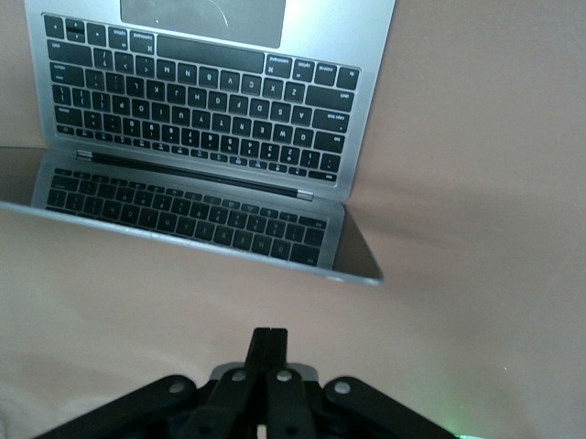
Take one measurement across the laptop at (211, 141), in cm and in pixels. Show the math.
Real span ≈ 30.7 cm
Edge pixels: (45, 141), (361, 141)
Span in the image = 361 - 45 = 316 px
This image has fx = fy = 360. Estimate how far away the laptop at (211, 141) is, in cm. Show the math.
Depth = focal length * real span / span in the image = 360 * 30.7 / 316 = 35.0 cm
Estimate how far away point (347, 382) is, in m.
0.110
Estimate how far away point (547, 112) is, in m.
0.303
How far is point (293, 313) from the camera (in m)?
0.406
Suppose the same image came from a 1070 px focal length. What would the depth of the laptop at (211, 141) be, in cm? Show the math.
Depth = focal length * real span / span in the image = 1070 * 30.7 / 316 = 104.0 cm
